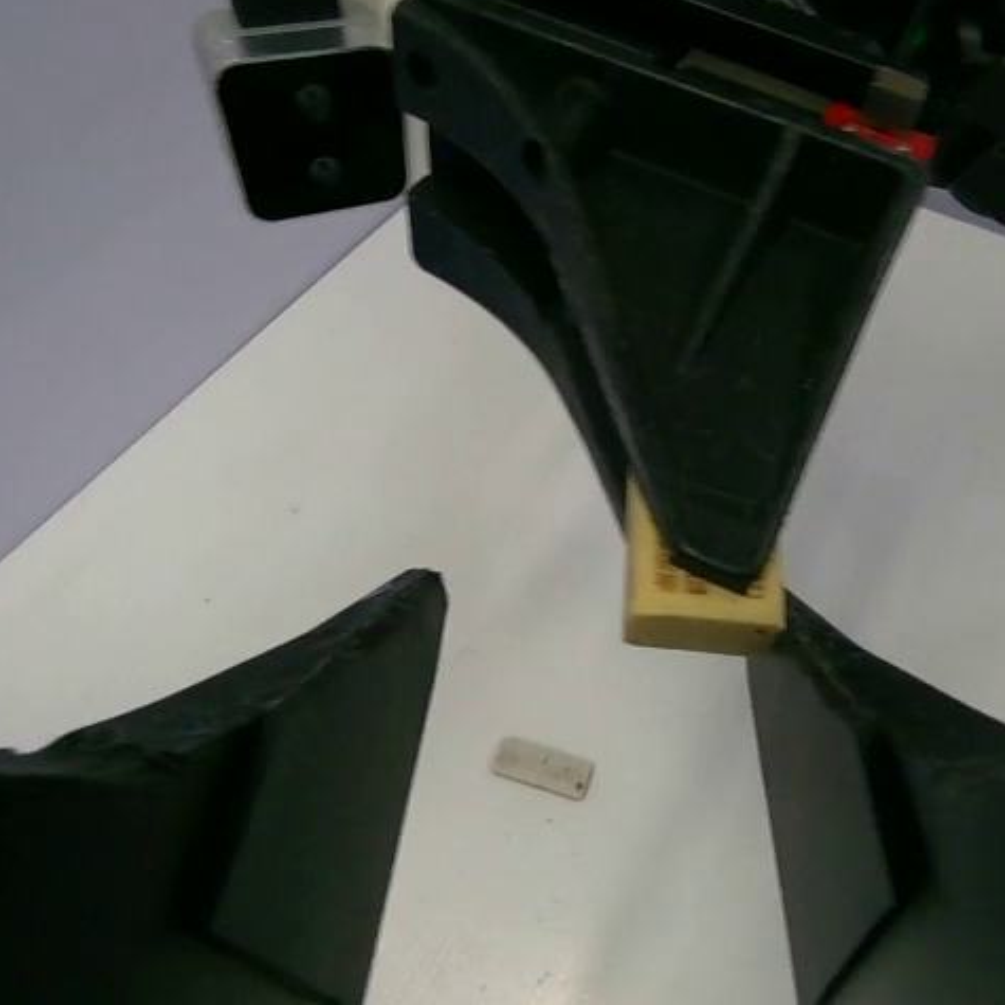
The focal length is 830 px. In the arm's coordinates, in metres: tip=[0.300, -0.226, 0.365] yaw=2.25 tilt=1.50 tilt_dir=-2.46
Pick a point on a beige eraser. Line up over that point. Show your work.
Beige eraser: pixel (675, 608)
Going straight down, the gripper lands at: (635, 921)
Error right in the picture ≈ 0.015 m
Error up in the picture ≈ -0.016 m, ignoring height (the point only appears above the landing spot because of the viewpoint)
Picture right, in the arm's axes = (cos(yaw), sin(yaw)) = (cos(2.25), sin(2.25)) = (-0.628, 0.778)
Picture up, in the arm's axes = (-sin(yaw), cos(yaw)) = (-0.778, -0.628)
Move = error right × picture right + error up × picture up = 0.015 × (-0.628, 0.778) + (-0.016) × (-0.778, -0.628) = (0.003, 0.022) m
Goal = tip + move = (0.300, -0.226) + (0.003, 0.022) = (0.303, -0.204) m
Length of the move = √(0.003² + 0.022²) = 0.022 m
Lined up already (within 0.02 m)? 0.022 ≥ 0.02, so no
